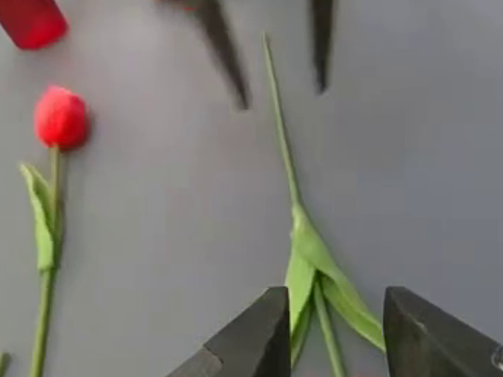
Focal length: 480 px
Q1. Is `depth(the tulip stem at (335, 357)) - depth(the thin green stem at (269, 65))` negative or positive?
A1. Negative.

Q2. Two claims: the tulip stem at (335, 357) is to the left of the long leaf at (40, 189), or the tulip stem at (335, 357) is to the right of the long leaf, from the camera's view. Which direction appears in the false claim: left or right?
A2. Left.

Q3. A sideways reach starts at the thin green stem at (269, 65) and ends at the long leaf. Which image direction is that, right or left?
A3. Left.

